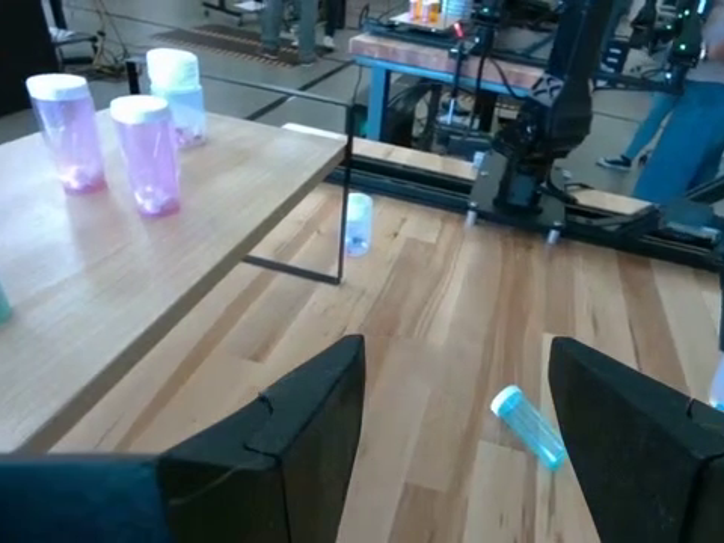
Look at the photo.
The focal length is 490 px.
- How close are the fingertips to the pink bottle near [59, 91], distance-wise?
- 0.278 metres
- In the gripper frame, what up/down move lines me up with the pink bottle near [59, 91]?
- 0.060 metres up
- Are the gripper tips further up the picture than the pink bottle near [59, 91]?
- no
